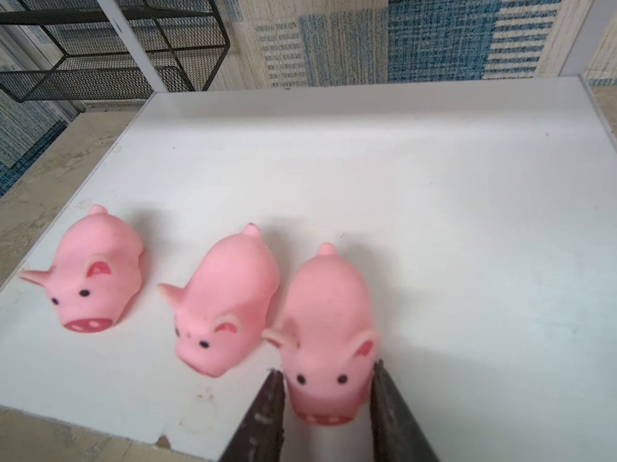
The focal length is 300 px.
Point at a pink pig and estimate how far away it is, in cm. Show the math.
Location: (90, 282)
Edges: (62, 238), (125, 307)
Size in the image = √((125 − 62)² + (307 − 238)²) = 93 px
True size ≈ 3.7 cm
Distance = focal length × true size ÷ size in the image = 300 × 3.7 ÷ 93 = 11.9 cm
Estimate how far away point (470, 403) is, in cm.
9.3
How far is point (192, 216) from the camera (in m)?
0.155
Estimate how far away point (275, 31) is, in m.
0.451
